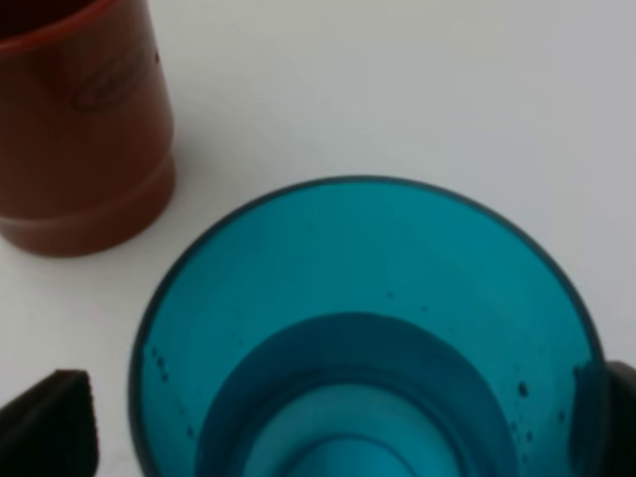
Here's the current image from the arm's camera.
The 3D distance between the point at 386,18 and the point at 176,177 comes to 13.3 cm.
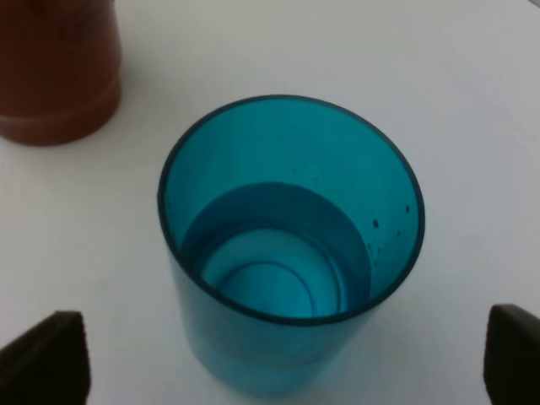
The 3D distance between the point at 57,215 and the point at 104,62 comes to 7.0 cm.
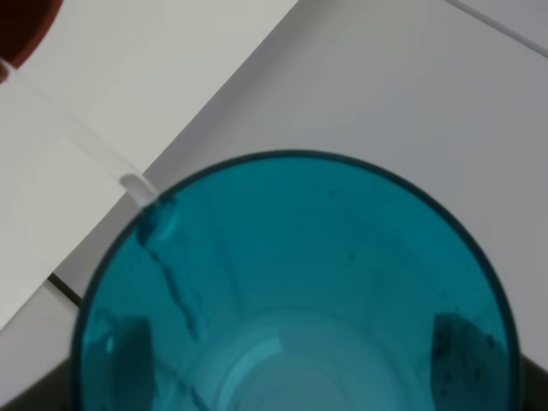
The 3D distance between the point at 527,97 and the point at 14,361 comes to 45.7 cm.
